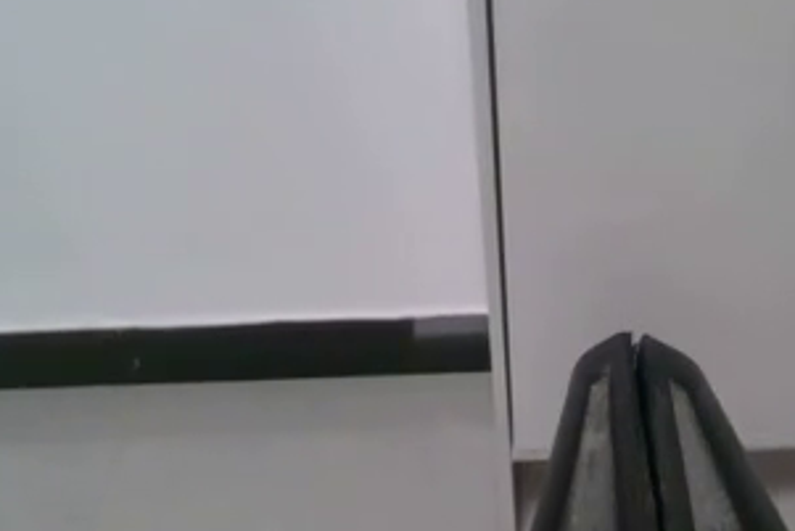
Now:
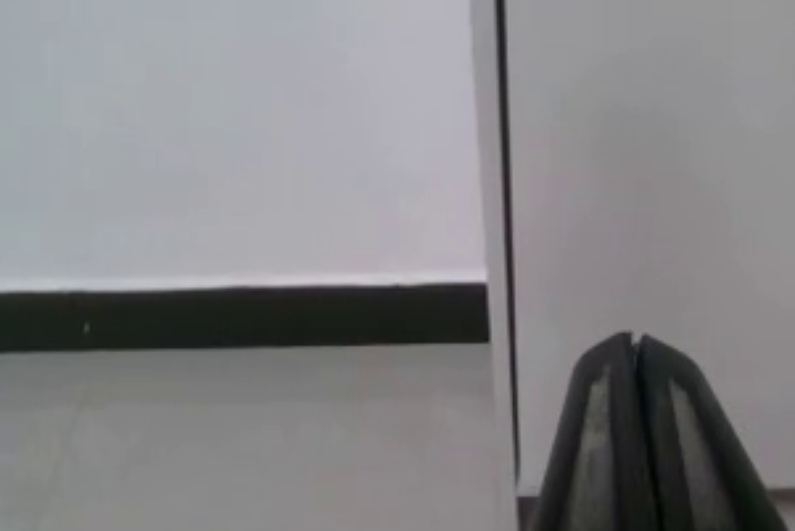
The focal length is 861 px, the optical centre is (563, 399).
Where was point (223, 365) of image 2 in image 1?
[254, 392]
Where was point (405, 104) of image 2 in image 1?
[415, 158]
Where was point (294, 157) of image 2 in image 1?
[323, 204]
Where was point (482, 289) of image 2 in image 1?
[479, 317]
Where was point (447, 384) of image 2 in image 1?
[450, 401]
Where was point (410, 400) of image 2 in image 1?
[419, 415]
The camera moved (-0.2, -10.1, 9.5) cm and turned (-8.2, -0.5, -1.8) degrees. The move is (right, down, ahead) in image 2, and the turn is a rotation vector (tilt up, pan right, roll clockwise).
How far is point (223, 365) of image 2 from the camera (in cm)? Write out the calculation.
Same point in image 1: (254, 392)
Lens distortion: small
With the camera's turn undone = (254, 392) rotated by (8.2, 0.5, 1.8) degrees = (261, 258)
Parallax in y = 258 − 365 = -107 px
Pixels from centre = 258 − 399 = -141 px
Depth = (focal length × move down − pixels from centre × move ahead) ÷ parallax = (861 × (-10.1) − (-141) × 9.5) ÷ (-107) = (-8696.1 − (-1339.5)) ÷ (-107) = -7356.6 ÷ (-107) = 68.8 cm
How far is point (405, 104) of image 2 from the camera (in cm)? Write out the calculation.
Same point in image 1: (415, 158)
Lens distortion: small
With the camera's turn undone = (415, 158) rotated by (8.2, 0.5, 1.8) degrees = (425, 14)
Parallax in y = 14 − 104 = -90 px
Pixels from centre = 14 − 399 = -385 px
Depth = (focal length × move down − pixels from centre × move ahead) ÷ parallax = (861 × (-10.1) − (-385) × 9.5) ÷ (-90) = (-8696.1 − (-3657.5)) ÷ (-90) = -5038.6 ÷ (-90) = 56.0 cm
